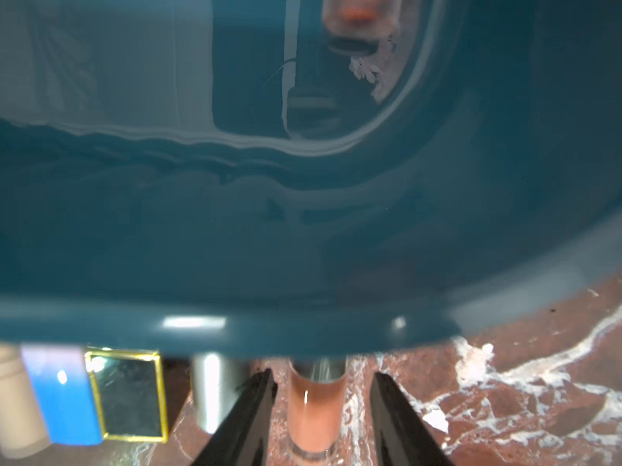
Would the point at 299,21 be more than 9 centimetres from the camera in this shot? Answer in JSON.
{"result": false}
How far away does the coral tube at pixel 315,403 sit from the point where this was shot in cm? Answer in JSON.
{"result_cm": 9}
The point at 481,379 or the point at 116,57, which one's closer? Answer in JSON.
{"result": "point at 116,57"}
how far away is the point at 116,57 from the coral tube at pixel 315,403
Measure in cm. Answer in JSON.
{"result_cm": 12}
How far does the point at 525,348 lie from the point of view of this shot in cm? Answer in JSON.
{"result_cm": 11}
Need depth of the point at 111,431 from the camera. Measure in cm. Answer in JSON.
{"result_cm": 10}
What's the z-distance of the point at 37,108 from the camera in cm? Answer in JSON.
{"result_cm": 8}
